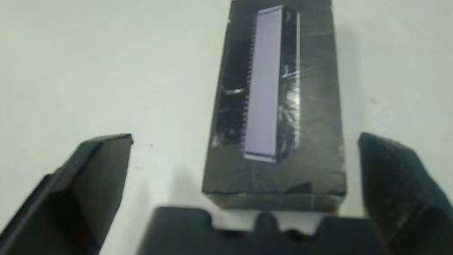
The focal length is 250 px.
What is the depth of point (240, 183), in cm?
9.5
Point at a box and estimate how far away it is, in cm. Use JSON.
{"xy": [275, 157], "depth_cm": 9.6}
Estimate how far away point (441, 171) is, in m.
0.107
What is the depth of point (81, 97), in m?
0.171
